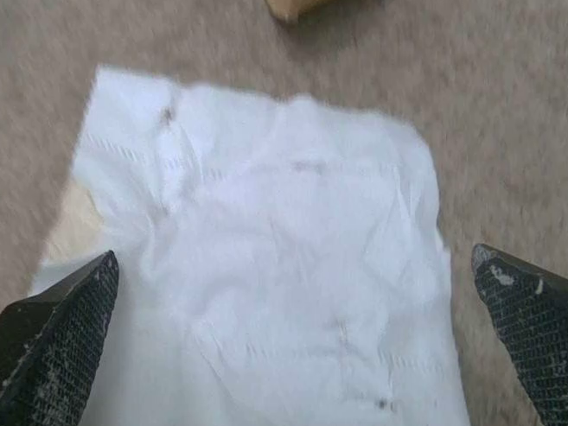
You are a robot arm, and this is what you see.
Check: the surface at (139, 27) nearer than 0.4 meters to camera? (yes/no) Yes.
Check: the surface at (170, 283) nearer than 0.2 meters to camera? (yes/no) Yes.
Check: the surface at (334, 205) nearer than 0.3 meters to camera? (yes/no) Yes.
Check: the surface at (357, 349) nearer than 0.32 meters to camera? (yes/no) Yes.
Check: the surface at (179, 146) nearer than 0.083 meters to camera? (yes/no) No.
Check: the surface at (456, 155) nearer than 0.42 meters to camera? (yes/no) Yes.
